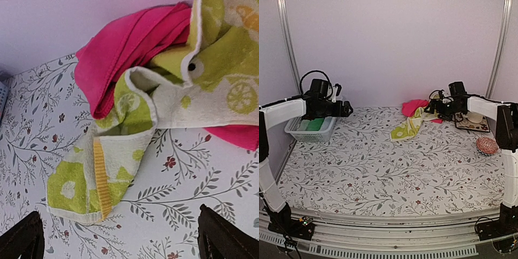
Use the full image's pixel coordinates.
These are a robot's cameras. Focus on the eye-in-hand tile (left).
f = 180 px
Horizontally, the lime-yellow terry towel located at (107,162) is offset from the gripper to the left.
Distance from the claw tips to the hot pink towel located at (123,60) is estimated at 0.155 meters.
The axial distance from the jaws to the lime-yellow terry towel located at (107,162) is 0.120 meters.
